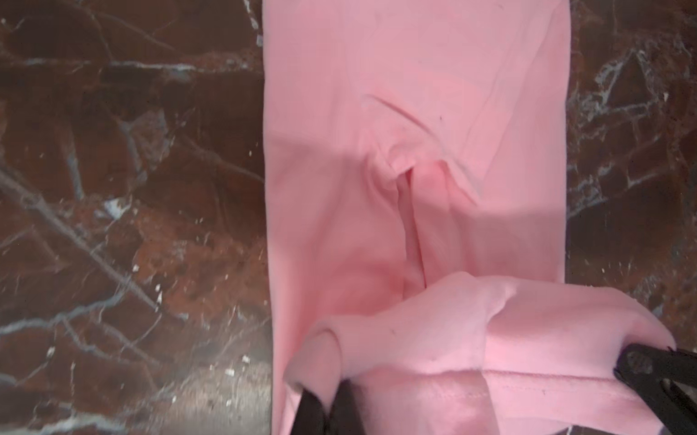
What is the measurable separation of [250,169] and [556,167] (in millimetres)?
220

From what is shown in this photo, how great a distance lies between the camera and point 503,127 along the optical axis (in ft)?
0.715

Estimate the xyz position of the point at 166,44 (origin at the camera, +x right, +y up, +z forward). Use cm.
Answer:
(-10.2, 9.0, 16.3)

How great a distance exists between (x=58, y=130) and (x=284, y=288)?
145mm

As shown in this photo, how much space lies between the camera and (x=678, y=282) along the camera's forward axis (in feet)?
0.914

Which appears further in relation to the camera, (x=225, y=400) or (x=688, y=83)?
(x=688, y=83)

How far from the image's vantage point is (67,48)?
0.492 ft

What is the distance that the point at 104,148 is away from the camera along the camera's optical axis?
15.7cm

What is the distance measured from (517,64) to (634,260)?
18.0cm

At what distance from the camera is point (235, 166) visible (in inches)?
6.92

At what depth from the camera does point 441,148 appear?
0.202 meters

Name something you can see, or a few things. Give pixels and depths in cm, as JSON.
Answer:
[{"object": "table", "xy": [58, 178], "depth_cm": 15.2}, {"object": "pink shirt", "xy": [414, 82], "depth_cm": 19.6}]

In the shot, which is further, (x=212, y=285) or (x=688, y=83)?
(x=688, y=83)

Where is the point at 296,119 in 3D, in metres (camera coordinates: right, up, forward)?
(-0.032, 0.055, 0.182)

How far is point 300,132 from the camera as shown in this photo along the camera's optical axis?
18.2 centimetres

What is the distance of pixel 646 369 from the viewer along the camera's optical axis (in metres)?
0.153

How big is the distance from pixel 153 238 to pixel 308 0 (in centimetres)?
15.8

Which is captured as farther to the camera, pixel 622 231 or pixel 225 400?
pixel 622 231
